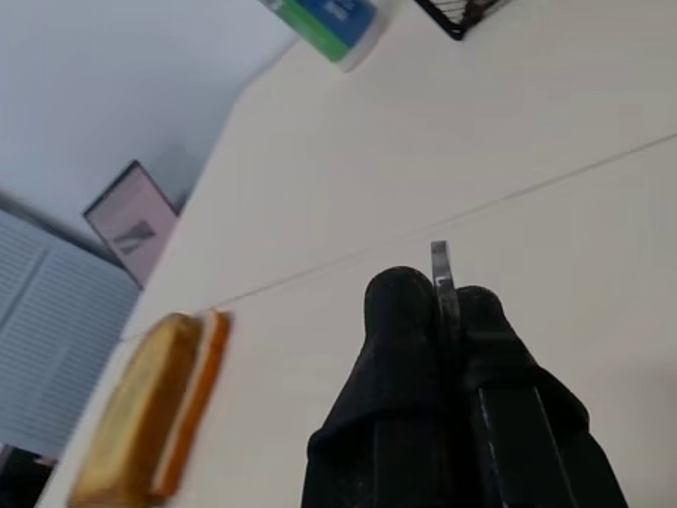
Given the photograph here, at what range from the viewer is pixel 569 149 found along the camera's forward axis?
24.0 centimetres

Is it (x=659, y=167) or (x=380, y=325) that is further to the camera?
(x=659, y=167)

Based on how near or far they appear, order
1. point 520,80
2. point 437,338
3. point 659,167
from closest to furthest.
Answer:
point 437,338 → point 659,167 → point 520,80

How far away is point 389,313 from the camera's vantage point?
3.39 inches

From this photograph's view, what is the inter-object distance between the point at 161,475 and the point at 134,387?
0.304 feet

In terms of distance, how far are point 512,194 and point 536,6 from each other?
0.134 m

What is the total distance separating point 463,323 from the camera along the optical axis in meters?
0.083

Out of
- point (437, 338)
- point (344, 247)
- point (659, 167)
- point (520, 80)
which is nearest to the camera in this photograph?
point (437, 338)

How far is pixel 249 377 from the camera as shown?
37.1 centimetres

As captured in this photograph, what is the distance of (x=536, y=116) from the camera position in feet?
0.886

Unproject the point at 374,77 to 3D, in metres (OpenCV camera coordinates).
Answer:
(0.029, -0.137, 0.465)

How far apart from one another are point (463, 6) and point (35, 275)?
53.91 inches

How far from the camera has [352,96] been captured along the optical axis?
0.481 metres

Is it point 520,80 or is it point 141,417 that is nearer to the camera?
point 520,80

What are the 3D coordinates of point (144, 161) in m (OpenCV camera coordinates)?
(-0.355, -0.169, 1.117)

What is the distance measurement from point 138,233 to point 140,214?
2.50 inches

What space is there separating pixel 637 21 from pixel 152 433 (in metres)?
0.357

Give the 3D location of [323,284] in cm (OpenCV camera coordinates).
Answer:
(-0.8, 1.9, 35.5)

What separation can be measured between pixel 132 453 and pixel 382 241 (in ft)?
0.694

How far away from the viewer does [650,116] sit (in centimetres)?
21.4

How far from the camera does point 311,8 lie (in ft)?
1.576

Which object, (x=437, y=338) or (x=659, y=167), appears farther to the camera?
(x=659, y=167)

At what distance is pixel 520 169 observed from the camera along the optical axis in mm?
259
